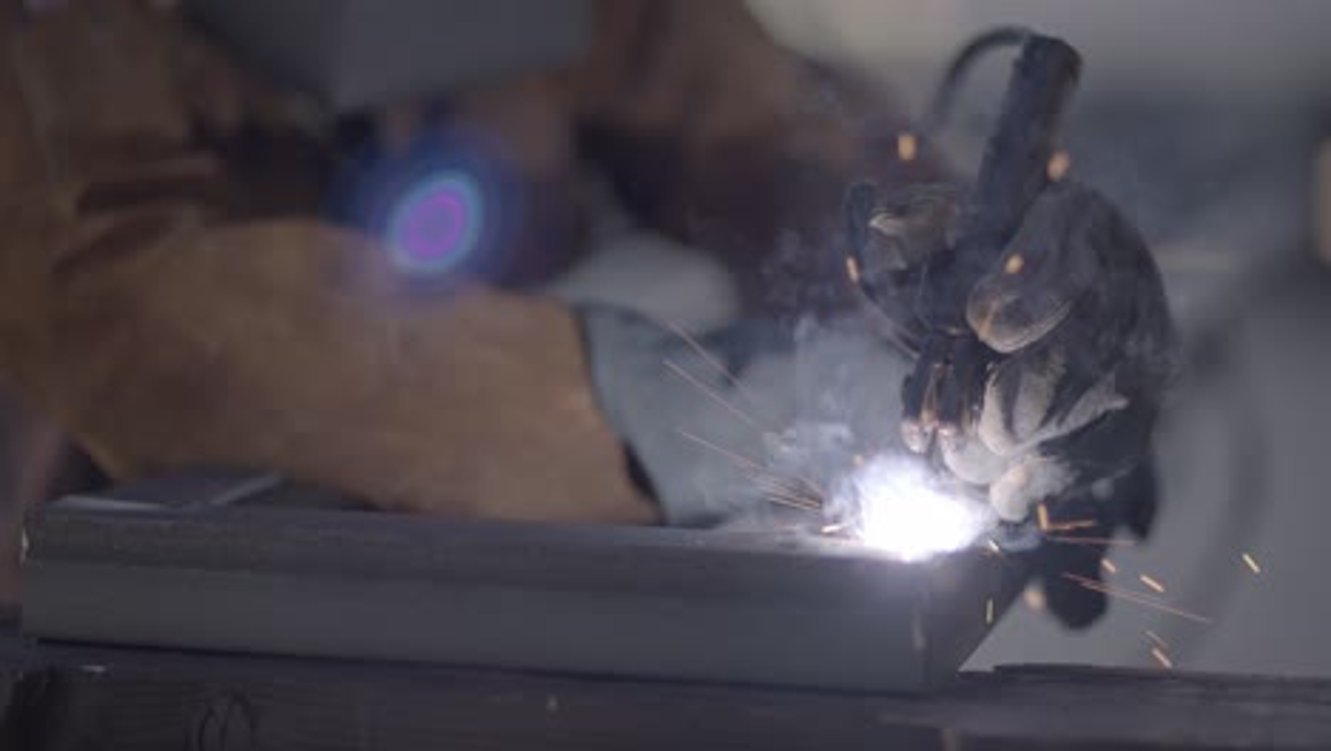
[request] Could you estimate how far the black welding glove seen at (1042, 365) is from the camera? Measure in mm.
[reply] about 1221 millimetres
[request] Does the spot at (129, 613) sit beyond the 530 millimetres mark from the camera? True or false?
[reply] true
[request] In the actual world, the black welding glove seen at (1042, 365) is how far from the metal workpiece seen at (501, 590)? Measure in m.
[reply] about 0.236 metres
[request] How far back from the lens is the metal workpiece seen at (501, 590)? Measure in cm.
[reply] about 117.2 centimetres
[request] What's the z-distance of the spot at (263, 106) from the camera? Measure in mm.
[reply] about 1685 millimetres
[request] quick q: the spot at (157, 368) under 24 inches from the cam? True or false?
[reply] false
